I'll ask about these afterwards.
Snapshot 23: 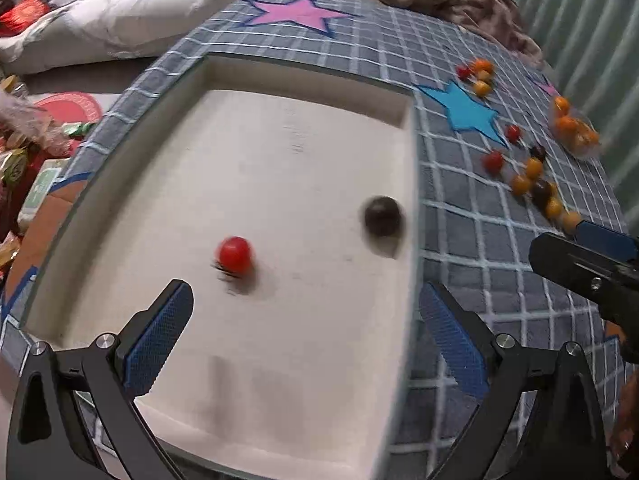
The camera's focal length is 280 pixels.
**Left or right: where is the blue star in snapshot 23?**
right

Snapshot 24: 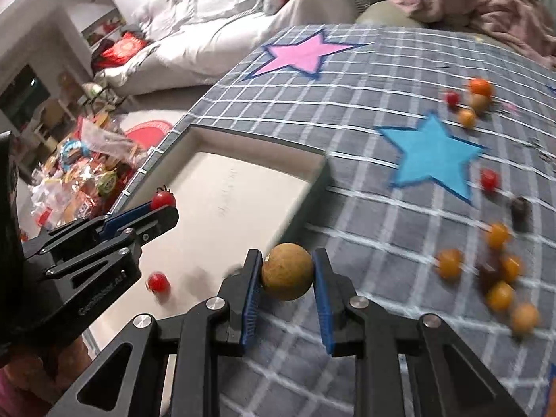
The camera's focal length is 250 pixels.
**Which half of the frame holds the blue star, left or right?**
right

